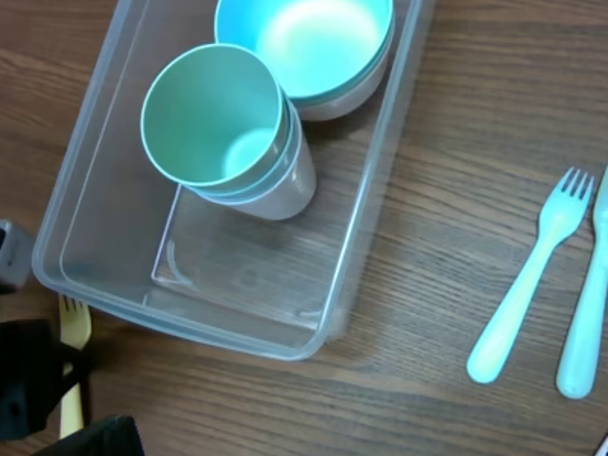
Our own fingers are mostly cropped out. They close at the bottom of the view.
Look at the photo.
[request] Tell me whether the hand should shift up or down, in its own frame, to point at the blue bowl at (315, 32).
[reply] Up
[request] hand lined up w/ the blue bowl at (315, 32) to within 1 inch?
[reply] No
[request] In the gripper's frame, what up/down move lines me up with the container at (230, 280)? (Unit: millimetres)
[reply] Down by 94 millimetres
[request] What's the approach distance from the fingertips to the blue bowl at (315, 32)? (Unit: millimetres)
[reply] 335 millimetres
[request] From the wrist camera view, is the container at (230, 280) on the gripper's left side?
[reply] Yes
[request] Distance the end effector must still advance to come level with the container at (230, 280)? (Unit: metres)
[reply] 0.258 metres
